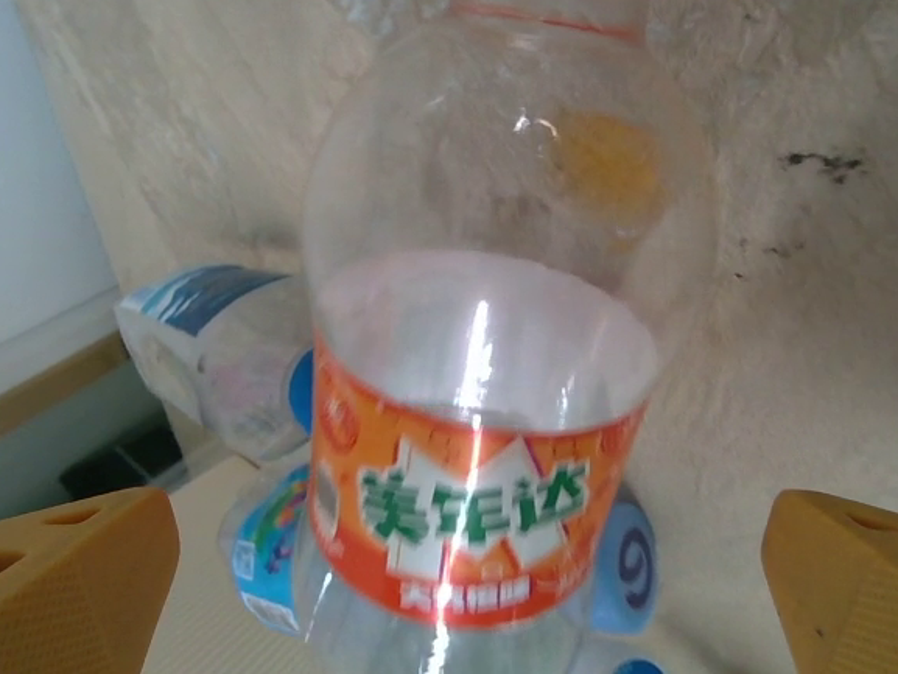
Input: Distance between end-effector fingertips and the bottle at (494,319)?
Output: roughly 0.034 meters
